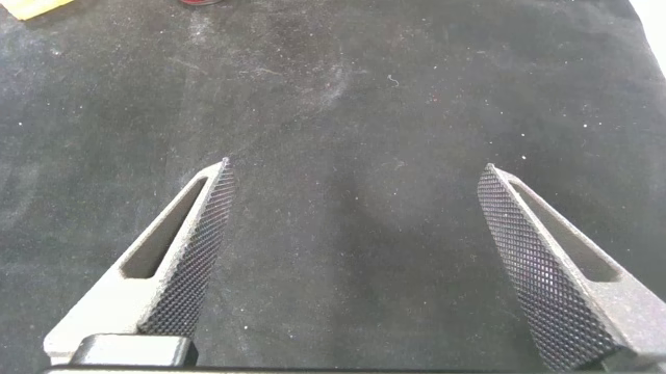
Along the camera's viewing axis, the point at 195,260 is 9.6 cm out.
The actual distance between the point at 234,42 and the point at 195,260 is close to 21.4 cm.
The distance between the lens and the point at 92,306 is 7.4 cm.
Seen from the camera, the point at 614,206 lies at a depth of 20.7 cm.
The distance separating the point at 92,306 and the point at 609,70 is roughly 33.4 cm.
